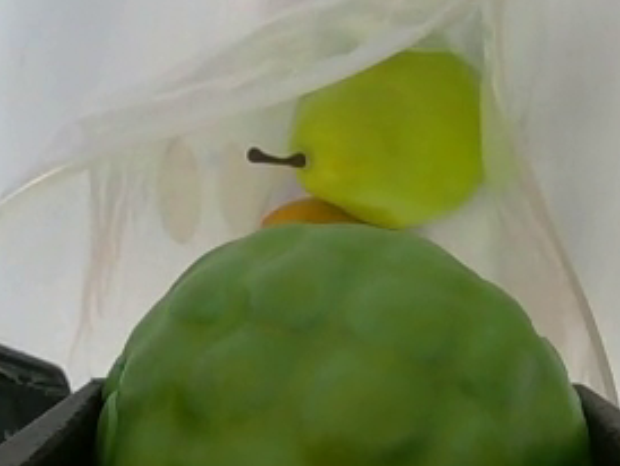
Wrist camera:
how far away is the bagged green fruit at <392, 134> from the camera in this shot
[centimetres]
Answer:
About 38.1 centimetres
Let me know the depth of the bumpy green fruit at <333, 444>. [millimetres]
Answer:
About 112 millimetres
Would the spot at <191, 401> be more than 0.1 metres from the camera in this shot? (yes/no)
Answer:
Yes
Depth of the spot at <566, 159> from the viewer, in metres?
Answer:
About 0.370 metres
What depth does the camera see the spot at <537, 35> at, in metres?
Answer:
About 0.379 metres
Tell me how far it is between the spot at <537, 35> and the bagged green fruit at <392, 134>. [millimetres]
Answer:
About 73 millimetres
